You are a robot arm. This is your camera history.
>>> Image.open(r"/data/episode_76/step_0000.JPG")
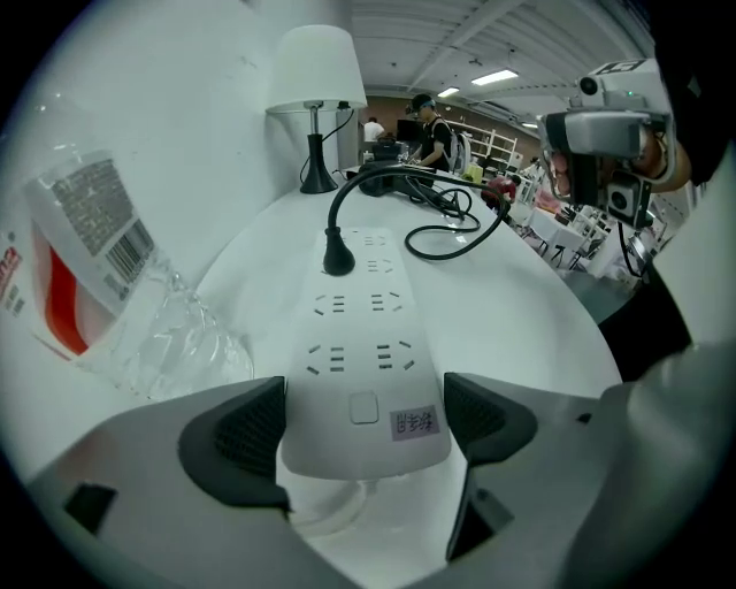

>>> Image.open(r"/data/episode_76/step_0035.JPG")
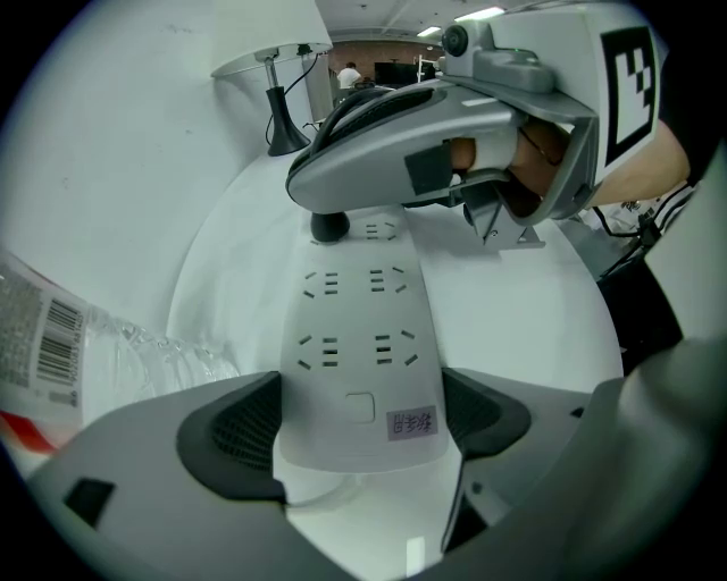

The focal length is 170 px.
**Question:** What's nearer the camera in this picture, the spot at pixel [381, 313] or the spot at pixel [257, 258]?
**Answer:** the spot at pixel [381, 313]

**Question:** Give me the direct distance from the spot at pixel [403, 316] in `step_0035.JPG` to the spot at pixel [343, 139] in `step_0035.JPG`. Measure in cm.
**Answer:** ~10.2 centimeters

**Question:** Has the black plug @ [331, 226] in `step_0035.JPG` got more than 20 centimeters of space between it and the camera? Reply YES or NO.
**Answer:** NO

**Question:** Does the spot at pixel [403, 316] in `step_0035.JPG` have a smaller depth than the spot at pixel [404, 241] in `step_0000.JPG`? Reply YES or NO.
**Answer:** YES

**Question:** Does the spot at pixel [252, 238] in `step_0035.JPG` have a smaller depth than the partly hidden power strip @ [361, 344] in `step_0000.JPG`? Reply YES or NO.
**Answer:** NO

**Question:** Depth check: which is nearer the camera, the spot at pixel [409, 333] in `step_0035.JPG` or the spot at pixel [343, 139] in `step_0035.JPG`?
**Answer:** the spot at pixel [343, 139] in `step_0035.JPG`

